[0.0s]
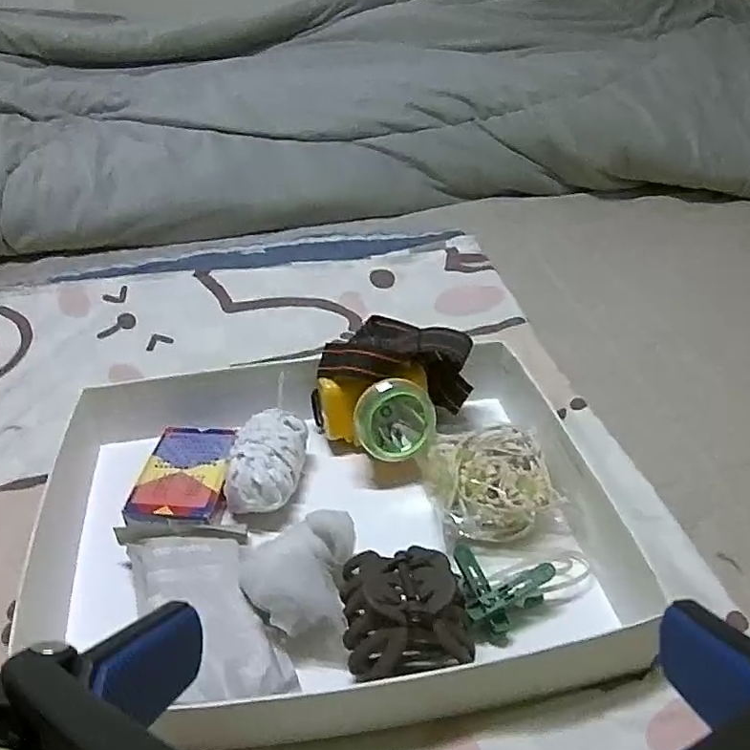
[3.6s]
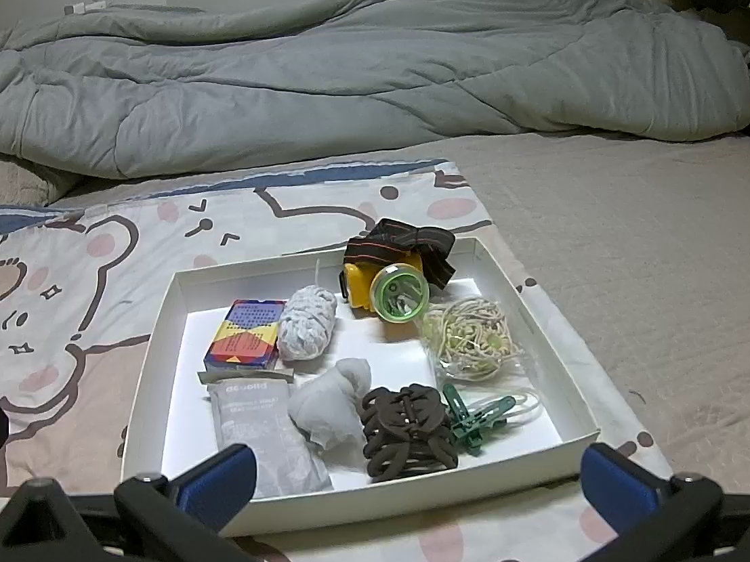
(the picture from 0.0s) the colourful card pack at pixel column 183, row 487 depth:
17 inches
